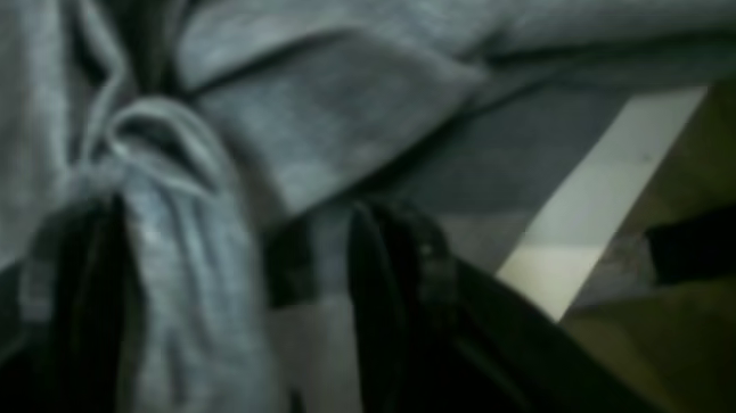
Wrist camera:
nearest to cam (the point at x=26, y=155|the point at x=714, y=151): The point at x=26, y=155
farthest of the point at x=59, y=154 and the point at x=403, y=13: The point at x=403, y=13
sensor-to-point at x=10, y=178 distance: 4.3 inches
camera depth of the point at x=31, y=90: 4.5 inches
